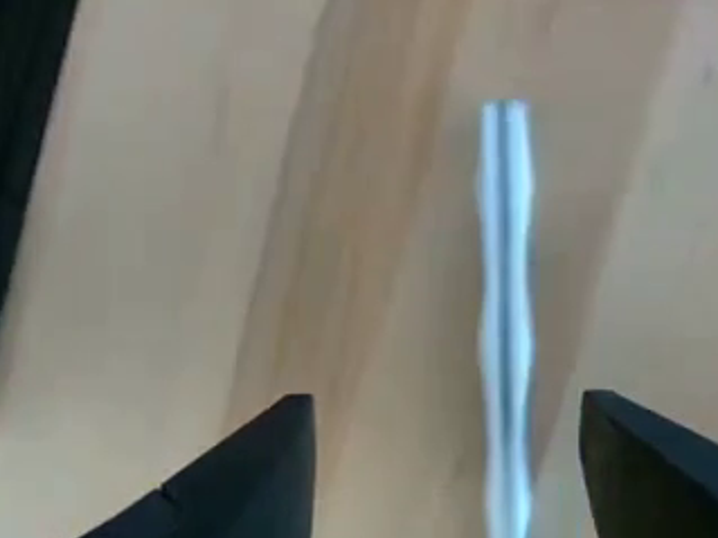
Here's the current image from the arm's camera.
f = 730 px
What's the distance to the point at column 372, row 205 from the camera position?
approx. 17 centimeters
Quick one: depth of the point at column 259, row 43?
approx. 18 centimeters
How far away does the point at column 174, row 241 sit from the point where this was shot?
approx. 18 centimeters
Give me the depth of the point at column 205, row 278.
approx. 18 centimeters
Need depth of the point at column 460, row 410 from the camera.
approx. 16 centimeters
